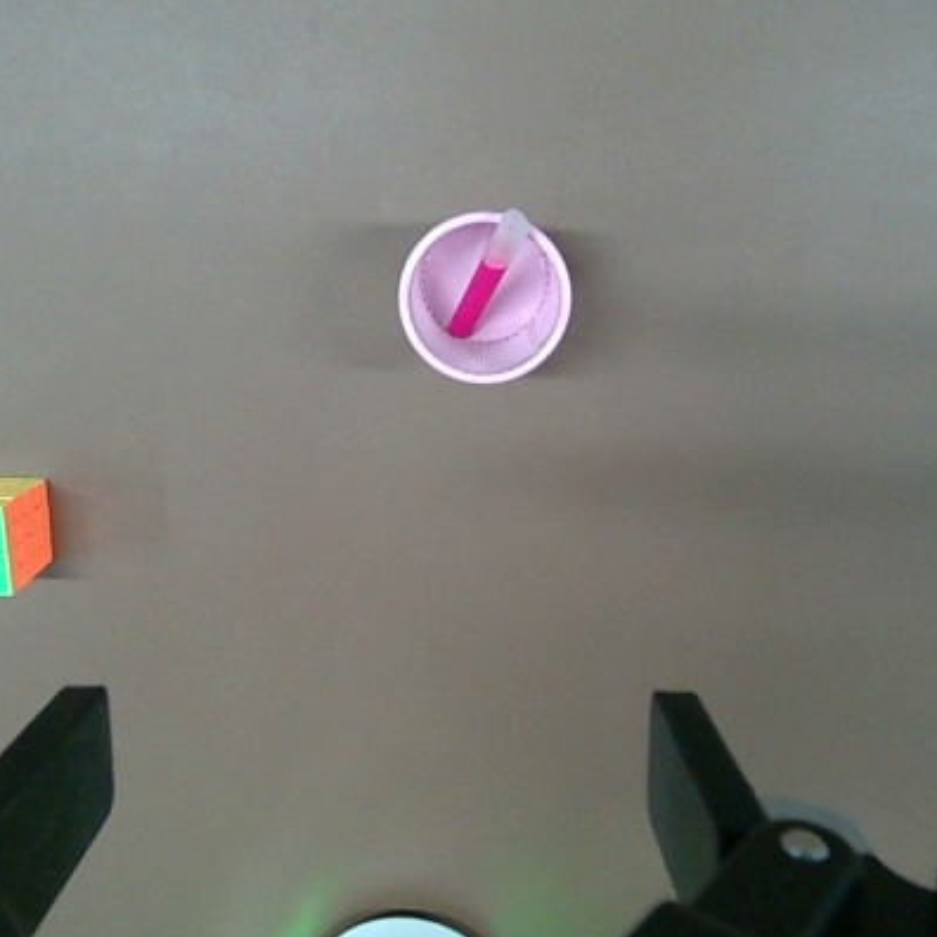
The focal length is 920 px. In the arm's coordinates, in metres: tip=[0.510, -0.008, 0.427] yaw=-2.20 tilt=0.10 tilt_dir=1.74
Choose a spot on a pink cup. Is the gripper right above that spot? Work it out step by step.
Pink cup: at (483, 351)
Spot straight below the gripper: (469, 392)
Error right in the image ≈ 0.010 m
Error up in the image ≈ 0.031 m
Image right, in the arm's axes = (cos(yaw), sin(yaw)) = (cos(-2.20), sin(-2.20)) = (-0.589, -0.808)
Image up, in the arm's axes = (-sin(yaw), cos(yaw)) = (0.808, -0.589)
Move = error right × image right + error up × image up = 0.010 × (-0.589, -0.808) + 0.031 × (0.808, -0.589) = (0.019, -0.026) m
Target = tip + move = (0.510, -0.008) + (0.019, -0.026) = (0.529, -0.034) m
Distance to move = √(0.019² + (-0.026)²) = 0.032 m
Lined up (within 0.02 m)? 0.032 ≥ 0.02, so no
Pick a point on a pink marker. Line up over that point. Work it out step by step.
Pink marker: at (514, 225)
Spot straight below the gripper: (469, 392)
Error right in the image ≈ 0.028 m
Error up in the image ≈ 0.101 m
Image right, in the arm's axes = (cos(yaw), sin(yaw)) = (cos(-2.20), sin(-2.20)) = (-0.589, -0.808)
Image up, in the arm's axes = (-sin(yaw), cos(yaw)) = (0.808, -0.589)
Move = error right × image right + error up × image up = 0.028 × (-0.589, -0.808) + 0.101 × (0.808, -0.589) = (0.065, -0.082) m
Target = tip + move = (0.510, -0.008) + (0.065, -0.082) = (0.575, -0.090) m
Distance to move = √(0.065² + (-0.082)²) = 0.105 m
Lined up before the move (within 0.02 m)? 0.105 ≥ 0.02, so no
